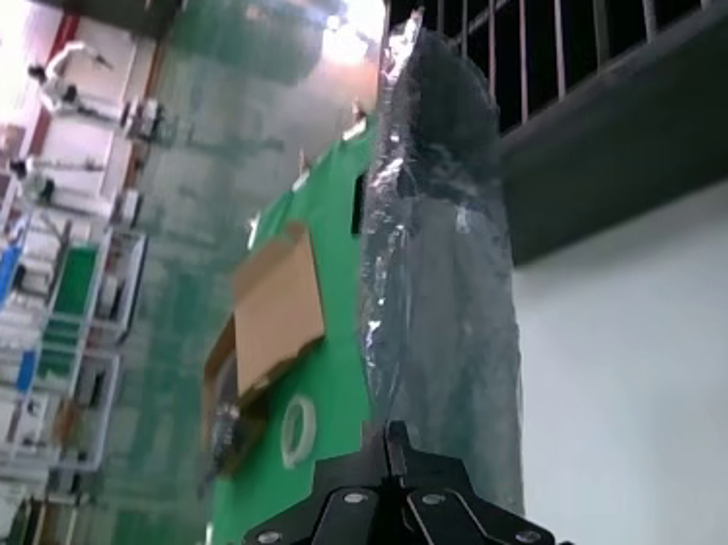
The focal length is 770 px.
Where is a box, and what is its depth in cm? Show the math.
Position in the image: (275, 322)
Edge pixels: (225, 474), (303, 225)
Apparent size = √((303 - 225)² + (474 - 225)²) = 261 px
Actual size ≈ 43.1 cm
Distance = focal length × actual size / apparent size = 770 × 43.1 / 261 = 127.2 cm
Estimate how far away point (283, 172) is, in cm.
390.6
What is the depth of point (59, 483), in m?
6.034
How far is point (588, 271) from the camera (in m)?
0.621
